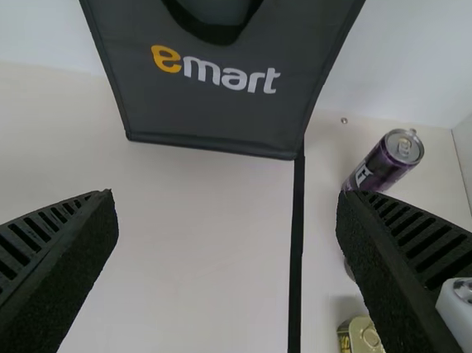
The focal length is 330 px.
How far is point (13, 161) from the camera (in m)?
0.51
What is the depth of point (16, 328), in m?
0.06
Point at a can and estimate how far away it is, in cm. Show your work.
Pixel: (384, 161)
Edges: (370, 151), (396, 181)
Apparent size = √((396 - 370)² + (181 - 151)²) = 40 px
Real size ≈ 5.4 cm
Depth = focal length · real size / apparent size = 330 · 5.4 / 40 = 44.6 cm
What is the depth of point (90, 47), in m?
0.55
